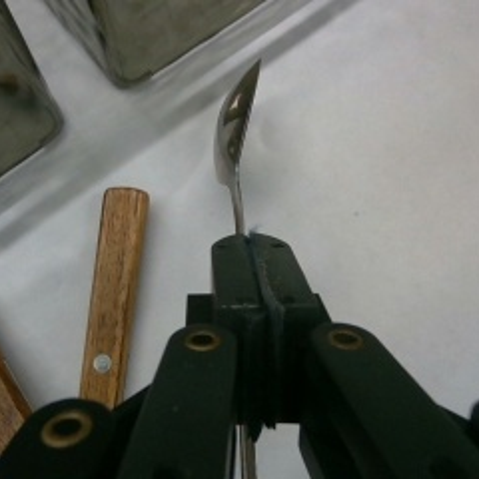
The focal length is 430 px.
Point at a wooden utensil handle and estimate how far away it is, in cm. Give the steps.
Pixel: (122, 220)
Edge pixels: (92, 293), (134, 299)
Size in pixels = √((134 - 92)² + (299 - 293)²) = 42 px
Physical size ≈ 1.4 cm
Depth = focal length · physical size / size in pixels = 430 · 1.4 / 42 = 14.3 cm
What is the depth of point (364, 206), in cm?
17.1
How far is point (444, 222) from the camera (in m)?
0.170
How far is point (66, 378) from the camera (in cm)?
15.1
